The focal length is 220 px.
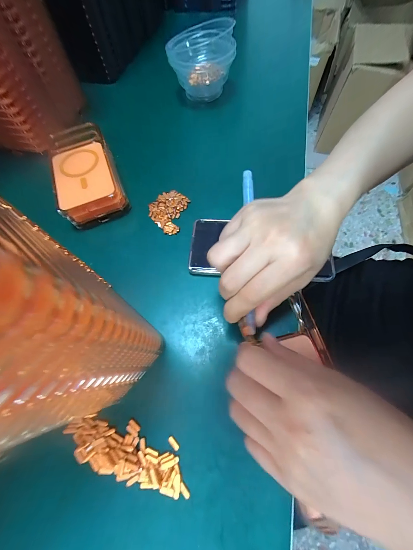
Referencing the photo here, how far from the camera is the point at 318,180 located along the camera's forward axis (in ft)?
0.665

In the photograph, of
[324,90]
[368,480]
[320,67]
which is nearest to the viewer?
[368,480]

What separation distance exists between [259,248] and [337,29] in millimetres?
2679

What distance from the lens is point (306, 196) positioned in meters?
0.196

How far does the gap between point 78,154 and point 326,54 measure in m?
1.809

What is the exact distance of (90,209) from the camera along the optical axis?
27.9 centimetres

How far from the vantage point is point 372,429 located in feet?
0.362

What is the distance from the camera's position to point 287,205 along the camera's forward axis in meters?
0.186

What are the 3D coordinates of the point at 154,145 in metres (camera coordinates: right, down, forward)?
(-0.121, -0.301, 0.511)

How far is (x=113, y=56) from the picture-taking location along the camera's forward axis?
421 mm

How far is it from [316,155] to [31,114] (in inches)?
65.79

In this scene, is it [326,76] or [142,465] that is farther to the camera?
[326,76]

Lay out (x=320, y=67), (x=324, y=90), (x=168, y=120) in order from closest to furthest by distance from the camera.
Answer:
(x=168, y=120) → (x=320, y=67) → (x=324, y=90)

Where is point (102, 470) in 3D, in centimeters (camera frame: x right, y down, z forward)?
(-8.8, 16.6, 18.6)

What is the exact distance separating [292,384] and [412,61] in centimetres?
196.8

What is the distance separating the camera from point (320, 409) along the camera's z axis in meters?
0.114

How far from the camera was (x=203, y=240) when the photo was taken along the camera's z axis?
10.52 inches

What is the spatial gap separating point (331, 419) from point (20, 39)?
0.529 metres

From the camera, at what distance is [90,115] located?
0.455 m

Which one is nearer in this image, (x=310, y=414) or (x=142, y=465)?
(x=310, y=414)

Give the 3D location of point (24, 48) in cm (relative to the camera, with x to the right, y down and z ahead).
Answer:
(-24.9, -31.0, 30.0)

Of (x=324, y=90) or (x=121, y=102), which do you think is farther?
(x=324, y=90)

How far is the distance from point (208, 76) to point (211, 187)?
0.902ft
